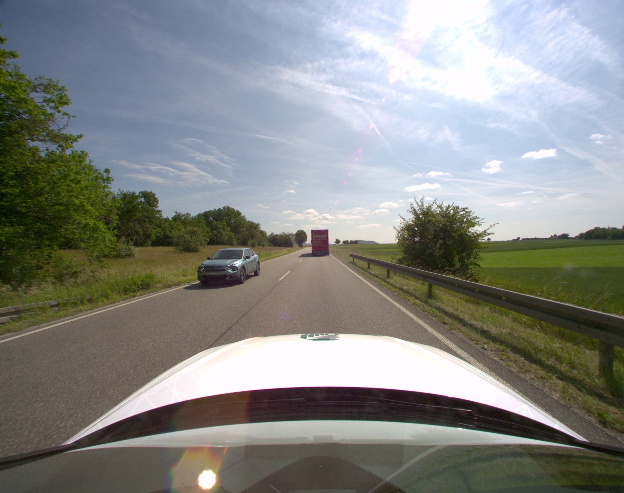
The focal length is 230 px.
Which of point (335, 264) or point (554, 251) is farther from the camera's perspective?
point (554, 251)

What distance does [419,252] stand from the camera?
14.3m

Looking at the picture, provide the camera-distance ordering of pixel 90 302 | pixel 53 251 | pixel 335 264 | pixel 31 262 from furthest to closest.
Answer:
pixel 335 264
pixel 53 251
pixel 31 262
pixel 90 302

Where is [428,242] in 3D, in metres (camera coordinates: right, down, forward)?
(7.08, -0.20, 14.76)

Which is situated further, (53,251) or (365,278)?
(53,251)

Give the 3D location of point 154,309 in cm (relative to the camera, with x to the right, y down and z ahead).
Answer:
(-411, 162, 594)

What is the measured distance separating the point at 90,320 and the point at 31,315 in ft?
4.40

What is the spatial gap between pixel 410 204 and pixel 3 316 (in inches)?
652

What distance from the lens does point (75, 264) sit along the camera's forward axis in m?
13.1

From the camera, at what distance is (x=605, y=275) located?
2162cm

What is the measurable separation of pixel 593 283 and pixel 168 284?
28.4m

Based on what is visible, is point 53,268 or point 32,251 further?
point 53,268

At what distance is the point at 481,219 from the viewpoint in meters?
15.4

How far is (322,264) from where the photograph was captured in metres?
19.6

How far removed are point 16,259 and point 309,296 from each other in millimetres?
9694

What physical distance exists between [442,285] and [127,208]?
47.3 feet

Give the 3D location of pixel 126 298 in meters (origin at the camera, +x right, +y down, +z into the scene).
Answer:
(-5.95, 1.67, 7.34)

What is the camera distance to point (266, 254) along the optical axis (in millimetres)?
38050

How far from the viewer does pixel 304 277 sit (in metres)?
11.4

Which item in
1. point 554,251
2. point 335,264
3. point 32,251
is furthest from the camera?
point 554,251

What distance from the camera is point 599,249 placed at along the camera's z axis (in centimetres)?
5993

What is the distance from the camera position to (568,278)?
20062 mm

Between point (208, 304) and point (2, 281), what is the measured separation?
344 inches
